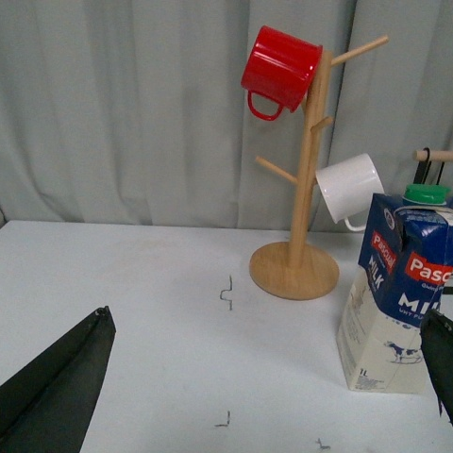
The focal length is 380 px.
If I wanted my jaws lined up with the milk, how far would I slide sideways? I need to move sideways to line up with the milk, and the move is 12.7cm right.
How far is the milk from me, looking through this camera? The camera is separated from the milk by 29.1cm.
